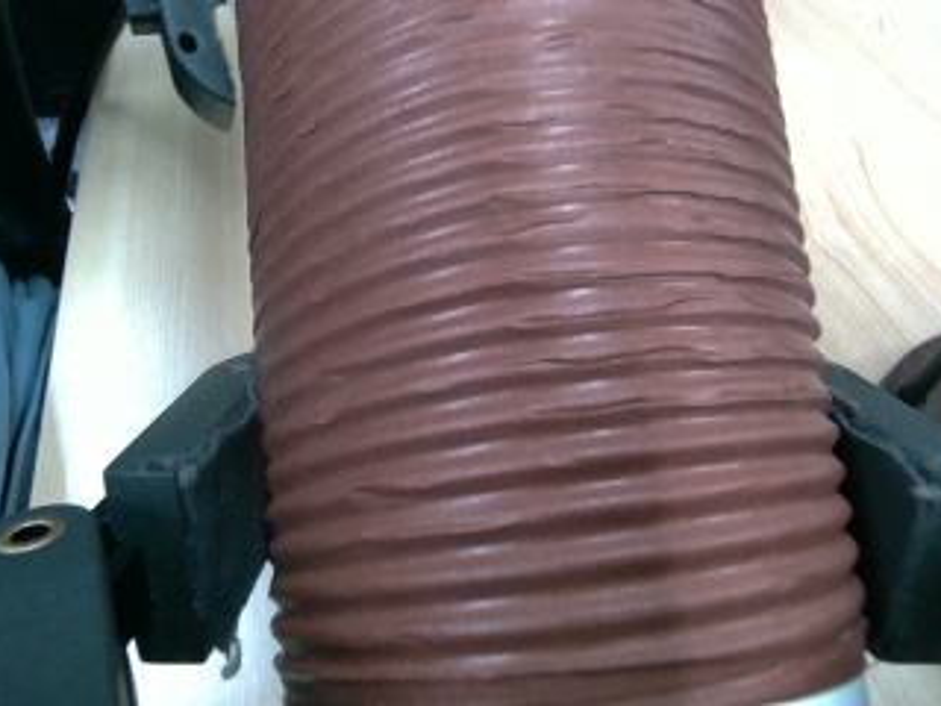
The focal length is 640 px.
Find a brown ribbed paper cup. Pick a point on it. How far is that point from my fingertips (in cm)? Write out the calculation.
Where the fingertips would meet: pixel (516, 389), depth ≈ 11.2 cm
Brown ribbed paper cup: pixel (536, 366), depth ≈ 5.6 cm
Ahead = object depth - fingertip depth = 5.6 - 11.2 = -5.6 cm
Right of the fingertips ≈ -0.3 cm
Down from the fingertips ≈ -0.5 cm
Straight-line distance = sqrt(ahead^2 + right^2 + down^2) = sqrt((-5.6)^2 + (-0.3)^2 + (-0.5)^2) = 5.6 cm
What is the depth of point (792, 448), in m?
0.062
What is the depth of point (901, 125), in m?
0.285
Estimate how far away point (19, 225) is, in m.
0.300
